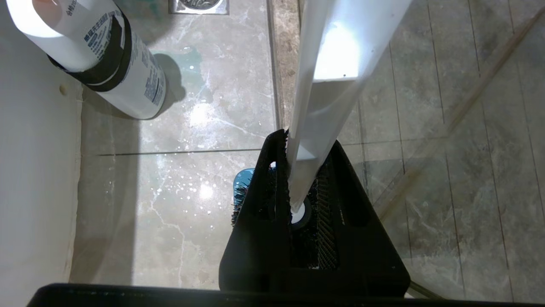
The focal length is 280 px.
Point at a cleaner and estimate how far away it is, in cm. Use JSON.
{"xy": [102, 55], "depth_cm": 26.0}
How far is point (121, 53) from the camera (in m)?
0.287
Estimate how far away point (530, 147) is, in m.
0.474
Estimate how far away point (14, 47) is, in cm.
31.0
